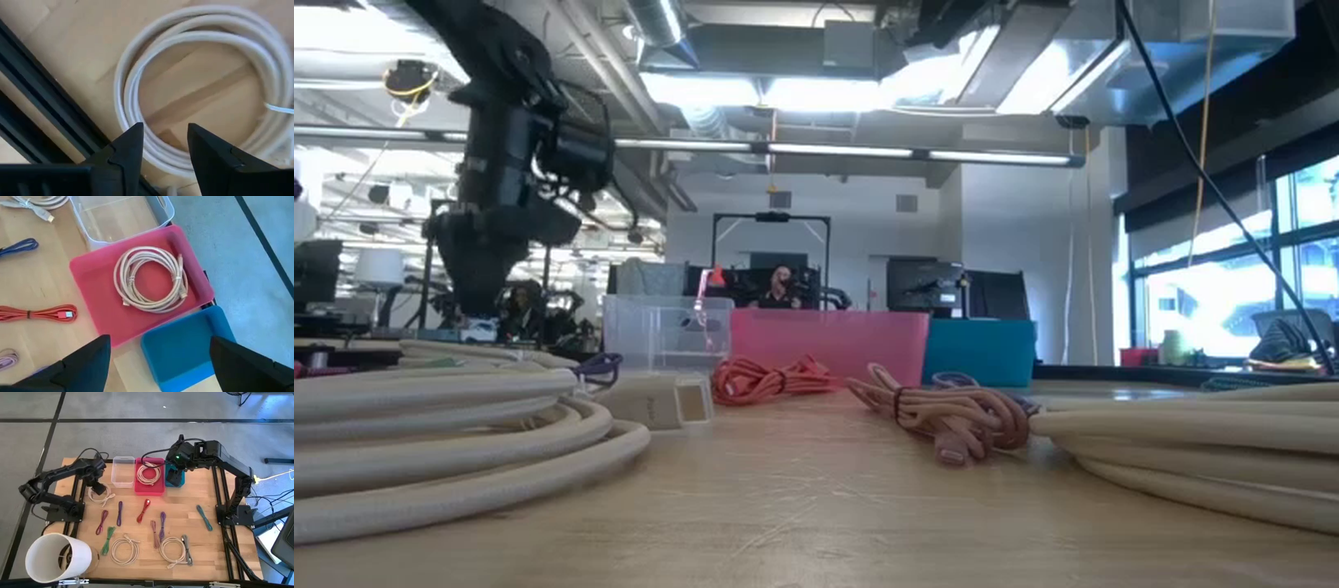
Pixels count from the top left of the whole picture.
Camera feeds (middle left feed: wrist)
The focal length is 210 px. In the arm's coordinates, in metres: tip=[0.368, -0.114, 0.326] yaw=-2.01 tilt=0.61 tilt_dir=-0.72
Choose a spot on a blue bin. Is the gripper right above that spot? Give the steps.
Blue bin: pixel (185, 351)
Going straight down, the gripper lands at: (117, 351)
Error right in the picture ≈ 0.154 m
Error up in the picture ≈ 0.003 m
Picture right, in the arm's axes = (cos(yaw), sin(yaw)) = (cos(-2.01), sin(-2.01)) = (-0.425, -0.905)
Picture up, in the arm's axes = (-sin(yaw), cos(yaw)) = (0.905, -0.425)
Move = error right × picture right + error up × picture up = 0.154 × (-0.425, -0.905) + 0.003 × (0.905, -0.425) = (-0.063, -0.141) m
New position = tip + move = (0.368, -0.114) + (-0.063, -0.141) = (0.305, -0.255) m
Distance to move = √((-0.063)² + (-0.141)²) = 0.154 m
Lined up (within 0.02 m)? 0.154 ≥ 0.02, so no
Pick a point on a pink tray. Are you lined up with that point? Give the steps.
Pink tray: pixel (93, 265)
Going straight down, the gripper lands at: (117, 351)
Error right in the picture ≈ -0.058 m
Error up in the picture ≈ 0.179 m
Picture right, in the arm's axes = (cos(yaw), sin(yaw)) = (cos(-2.01), sin(-2.01)) = (-0.425, -0.905)
Picture up, in the arm's axes = (-sin(yaw), cos(yaw)) = (0.905, -0.425)
Move = error right × picture right + error up × picture up = -0.058 × (-0.425, -0.905) + 0.179 × (0.905, -0.425) = (0.187, -0.024) m
New position = tip + move = (0.368, -0.114) + (0.187, -0.024) = (0.555, -0.138) m
Distance to move = √(0.187² + (-0.024)²) = 0.189 m
Lined up (within 0.02 m)? 0.189 ≥ 0.02, so no
